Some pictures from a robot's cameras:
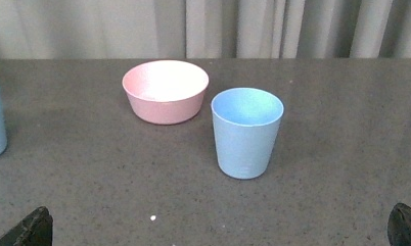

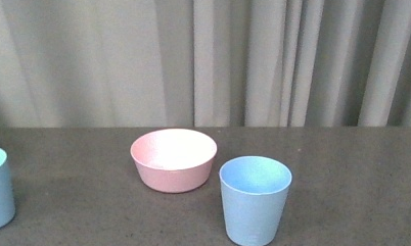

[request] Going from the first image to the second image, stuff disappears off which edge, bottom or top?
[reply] bottom
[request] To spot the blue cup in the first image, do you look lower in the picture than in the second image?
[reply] no
